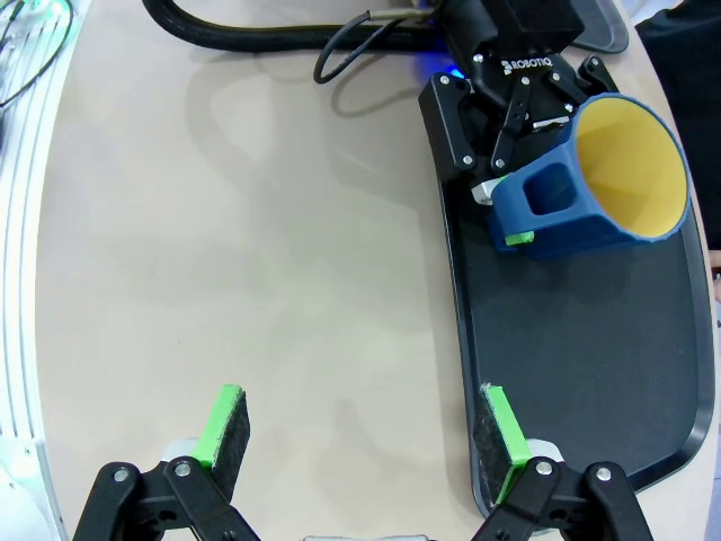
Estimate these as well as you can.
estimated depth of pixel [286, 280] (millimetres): 255
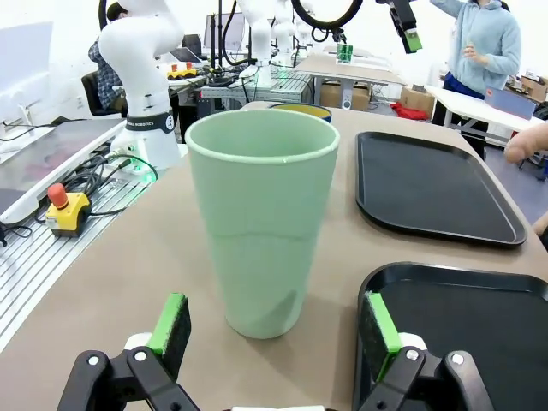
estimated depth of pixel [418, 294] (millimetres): 271
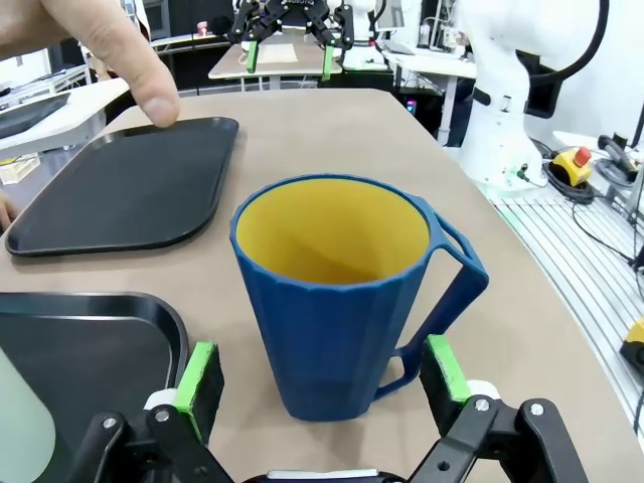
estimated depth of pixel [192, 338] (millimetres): 234
